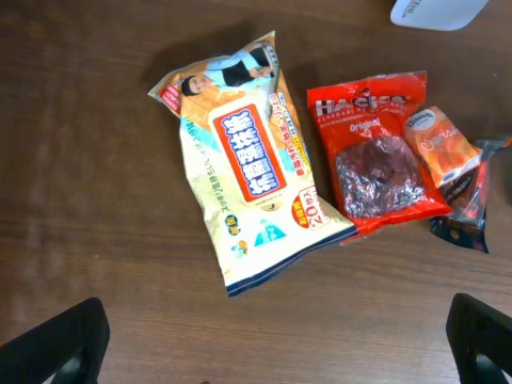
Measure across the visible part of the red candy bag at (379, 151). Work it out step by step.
True size ≈ 14.2 cm
Edges: (365, 79), (393, 223)
Apparent size = √((393 - 365)² + (223 - 79)²) = 147 px
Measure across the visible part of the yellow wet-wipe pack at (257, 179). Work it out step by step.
True size ≈ 20.4 cm
Edges: (208, 59), (292, 263)
Apparent size = √((292 - 208)² + (263 - 59)²) = 221 px
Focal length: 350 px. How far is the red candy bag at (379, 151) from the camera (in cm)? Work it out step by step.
Distance = focal length · true size / apparent size = 350 · 14.2 / 147 = 33.8 cm
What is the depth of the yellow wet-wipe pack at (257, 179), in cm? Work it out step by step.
Distance = focal length · true size / apparent size = 350 · 20.4 / 221 = 32.3 cm
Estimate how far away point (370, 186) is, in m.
0.330
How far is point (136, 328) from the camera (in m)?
0.334
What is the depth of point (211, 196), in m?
0.326
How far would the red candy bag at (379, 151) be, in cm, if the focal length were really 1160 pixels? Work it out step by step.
Distance = focal length · true size / apparent size = 1160 · 14.2 / 147 = 112.1 cm
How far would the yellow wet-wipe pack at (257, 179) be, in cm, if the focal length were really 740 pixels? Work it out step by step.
Distance = focal length · true size / apparent size = 740 · 20.4 / 221 = 68.3 cm
